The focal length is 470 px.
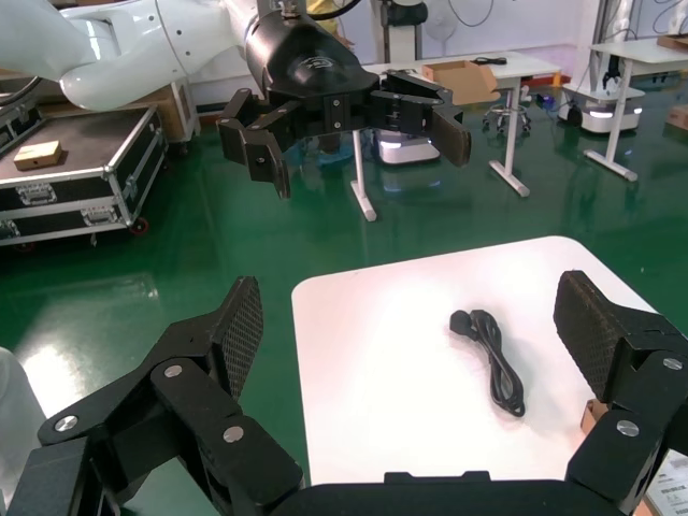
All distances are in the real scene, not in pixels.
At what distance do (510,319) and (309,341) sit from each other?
316mm

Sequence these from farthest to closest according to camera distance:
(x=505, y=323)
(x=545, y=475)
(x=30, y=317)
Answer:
1. (x=30, y=317)
2. (x=505, y=323)
3. (x=545, y=475)

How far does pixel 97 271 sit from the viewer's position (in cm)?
225.0

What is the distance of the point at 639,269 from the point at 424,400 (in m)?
1.744

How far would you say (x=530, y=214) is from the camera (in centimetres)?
236.2

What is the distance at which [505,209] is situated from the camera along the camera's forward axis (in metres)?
2.426

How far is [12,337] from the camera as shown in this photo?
1.887m

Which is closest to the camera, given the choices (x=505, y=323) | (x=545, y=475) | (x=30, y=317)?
(x=545, y=475)

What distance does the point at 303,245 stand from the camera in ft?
7.505

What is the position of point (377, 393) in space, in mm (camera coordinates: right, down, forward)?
(46, 182, 623)

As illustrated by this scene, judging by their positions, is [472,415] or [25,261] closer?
[472,415]

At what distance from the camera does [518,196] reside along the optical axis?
2.542 m

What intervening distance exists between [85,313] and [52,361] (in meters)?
0.273

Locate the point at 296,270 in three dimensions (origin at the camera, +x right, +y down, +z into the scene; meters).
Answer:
(-0.209, 0.055, 2.116)

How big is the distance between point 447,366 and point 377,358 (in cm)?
10.1

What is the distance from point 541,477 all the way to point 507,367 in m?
0.133

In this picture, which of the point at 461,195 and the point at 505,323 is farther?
the point at 461,195

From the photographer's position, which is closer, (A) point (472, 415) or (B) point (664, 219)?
(A) point (472, 415)

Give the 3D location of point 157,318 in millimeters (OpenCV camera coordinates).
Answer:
(-738, 242, 1917)

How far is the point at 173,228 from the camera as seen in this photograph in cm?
255.1

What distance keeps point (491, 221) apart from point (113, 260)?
1.858m

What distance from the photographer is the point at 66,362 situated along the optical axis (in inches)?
68.77

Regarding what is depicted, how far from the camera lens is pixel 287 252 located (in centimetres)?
224.9
